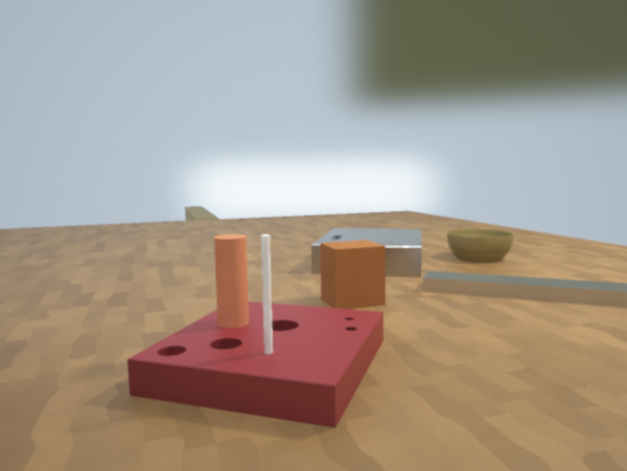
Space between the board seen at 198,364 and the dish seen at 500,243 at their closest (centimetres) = 27.3cm
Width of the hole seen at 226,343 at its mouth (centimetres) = 1.7cm
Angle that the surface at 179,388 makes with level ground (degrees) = 90 deg
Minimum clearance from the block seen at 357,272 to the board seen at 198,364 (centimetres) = 5.6cm
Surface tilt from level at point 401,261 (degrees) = 90 deg
